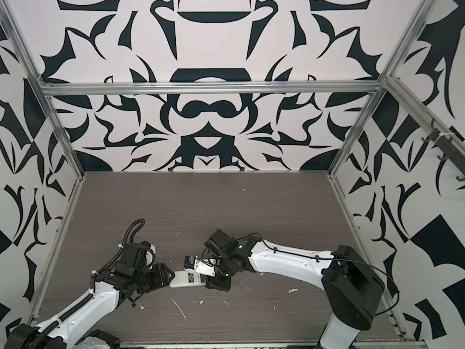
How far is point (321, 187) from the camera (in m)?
1.23
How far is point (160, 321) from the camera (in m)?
0.84
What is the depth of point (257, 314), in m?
0.84
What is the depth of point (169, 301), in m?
0.87
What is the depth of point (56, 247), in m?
1.05
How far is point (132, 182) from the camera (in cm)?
123.3
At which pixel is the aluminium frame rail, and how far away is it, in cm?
(218, 88), 93.5 cm
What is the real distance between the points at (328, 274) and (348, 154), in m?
0.87
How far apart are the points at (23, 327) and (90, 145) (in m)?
0.85
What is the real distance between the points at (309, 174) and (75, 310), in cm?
110.0
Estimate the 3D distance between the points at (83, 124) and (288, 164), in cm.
91.7
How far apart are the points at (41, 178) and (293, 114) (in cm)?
99.0
